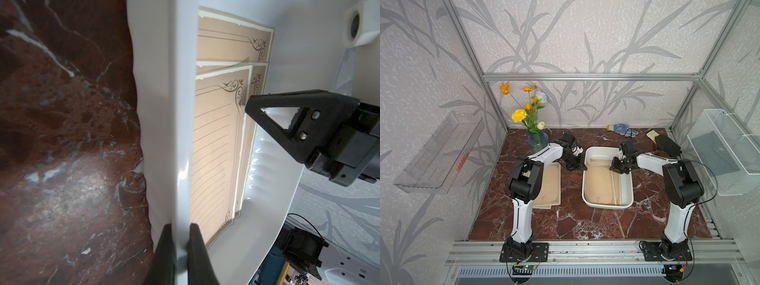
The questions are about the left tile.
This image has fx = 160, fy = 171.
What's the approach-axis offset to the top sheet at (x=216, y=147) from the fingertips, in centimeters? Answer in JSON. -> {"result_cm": 10.0}
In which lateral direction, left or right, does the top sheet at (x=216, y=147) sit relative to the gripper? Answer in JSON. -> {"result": "right"}
